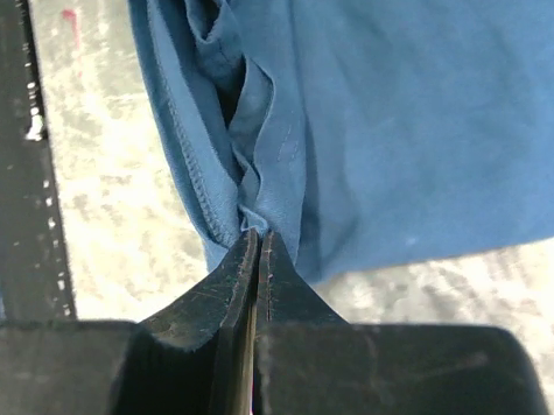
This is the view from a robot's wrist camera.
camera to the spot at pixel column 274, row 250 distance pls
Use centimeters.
About 12.5 centimeters

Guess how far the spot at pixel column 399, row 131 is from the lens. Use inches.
About 7.6 inches

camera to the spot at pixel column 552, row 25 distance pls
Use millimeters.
About 167 millimeters

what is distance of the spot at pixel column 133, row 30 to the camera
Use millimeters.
About 206 millimeters

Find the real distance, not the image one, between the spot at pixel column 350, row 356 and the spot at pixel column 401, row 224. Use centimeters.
About 17.3 centimeters

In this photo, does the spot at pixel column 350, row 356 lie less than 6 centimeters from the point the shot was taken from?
Yes

